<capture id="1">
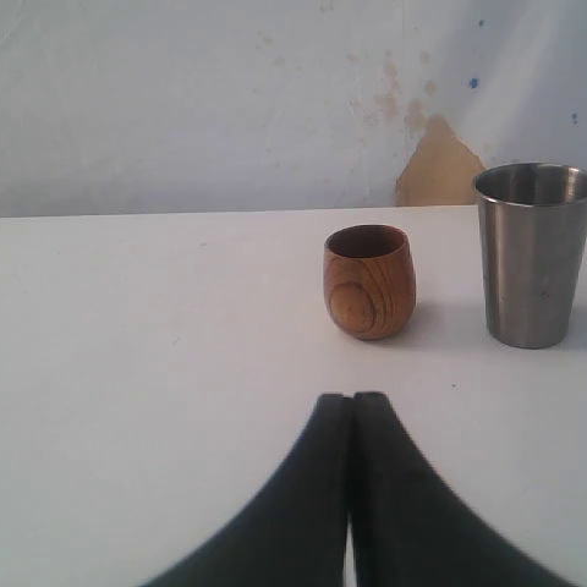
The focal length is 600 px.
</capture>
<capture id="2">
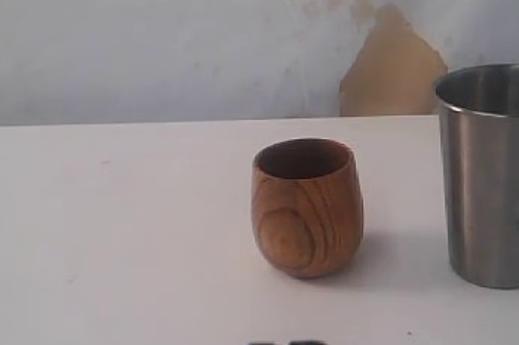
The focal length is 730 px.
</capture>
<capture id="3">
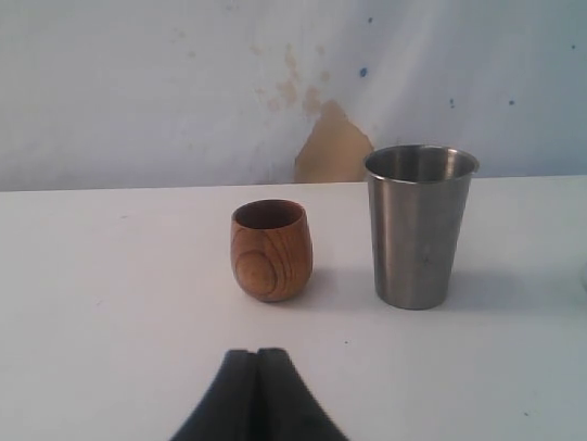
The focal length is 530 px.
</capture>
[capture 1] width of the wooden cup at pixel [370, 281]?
Approx. 0.069 metres

